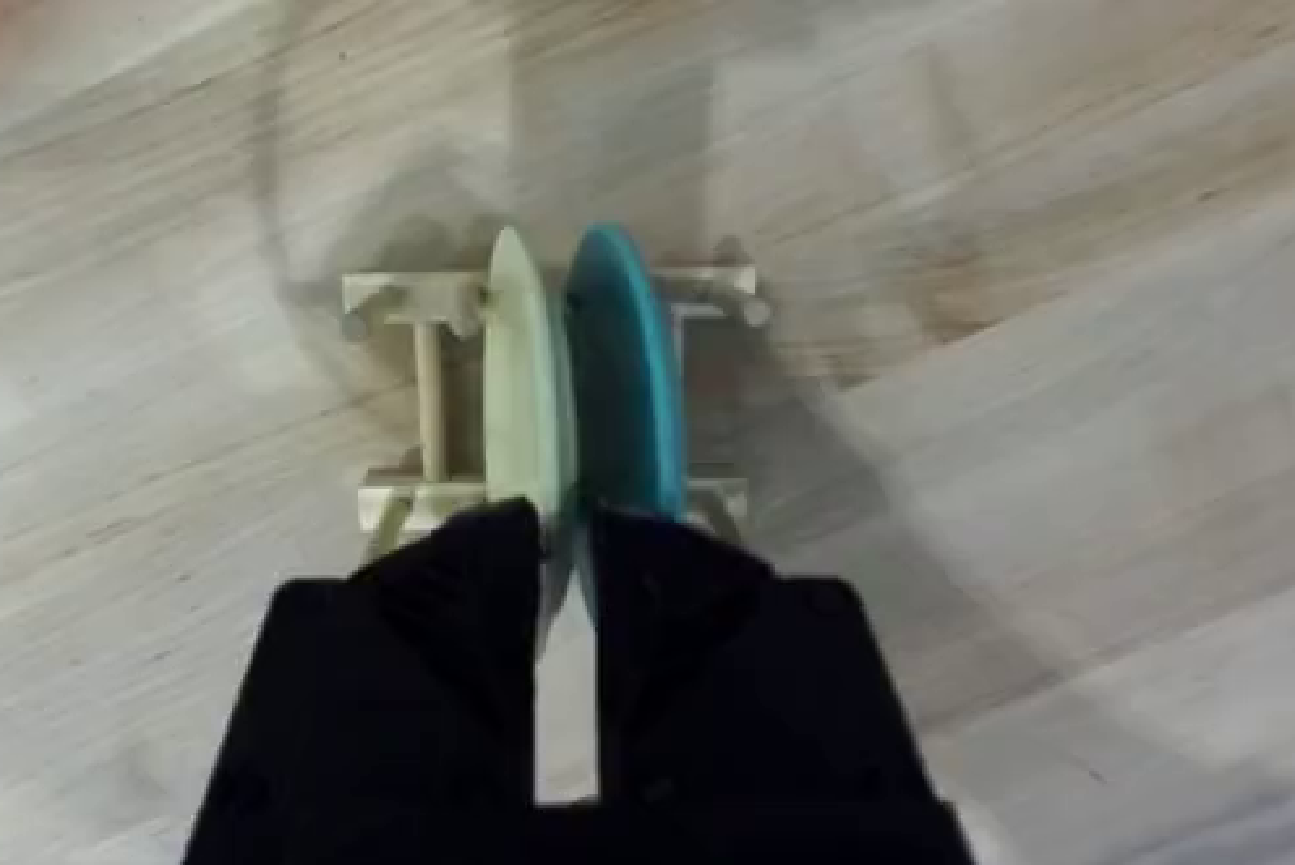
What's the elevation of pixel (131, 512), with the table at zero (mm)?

0 mm

